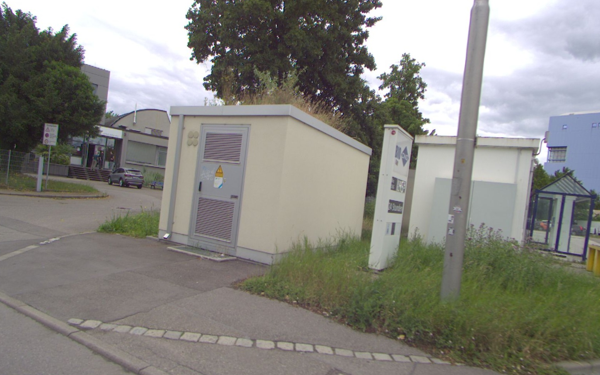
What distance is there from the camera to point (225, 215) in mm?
7442

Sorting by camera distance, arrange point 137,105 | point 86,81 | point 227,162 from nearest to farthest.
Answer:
point 227,162 < point 86,81 < point 137,105

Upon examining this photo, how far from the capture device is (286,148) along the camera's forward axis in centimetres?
692

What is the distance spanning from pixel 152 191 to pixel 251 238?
27431mm

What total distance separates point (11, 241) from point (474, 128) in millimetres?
7800

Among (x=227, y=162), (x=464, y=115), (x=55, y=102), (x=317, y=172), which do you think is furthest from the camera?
(x=55, y=102)

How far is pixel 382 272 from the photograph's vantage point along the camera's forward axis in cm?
585

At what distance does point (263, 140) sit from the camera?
23.4 feet

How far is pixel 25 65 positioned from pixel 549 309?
21.8 m

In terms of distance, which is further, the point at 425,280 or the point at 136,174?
the point at 136,174

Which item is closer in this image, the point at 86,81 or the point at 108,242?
the point at 108,242

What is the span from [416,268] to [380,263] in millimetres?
562

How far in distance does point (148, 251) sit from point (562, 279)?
689 centimetres

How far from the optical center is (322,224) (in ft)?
28.0

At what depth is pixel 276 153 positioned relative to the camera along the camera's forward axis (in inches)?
274

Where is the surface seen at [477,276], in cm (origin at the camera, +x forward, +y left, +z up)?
(545, -249, -121)

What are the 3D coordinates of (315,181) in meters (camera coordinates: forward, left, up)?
(8.09, -0.32, 0.11)

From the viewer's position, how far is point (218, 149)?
760 cm

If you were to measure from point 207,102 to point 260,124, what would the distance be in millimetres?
1820

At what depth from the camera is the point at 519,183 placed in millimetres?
9577

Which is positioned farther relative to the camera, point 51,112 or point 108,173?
point 108,173

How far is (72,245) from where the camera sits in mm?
6995

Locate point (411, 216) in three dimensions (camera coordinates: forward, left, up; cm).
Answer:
(1056, -302, -78)
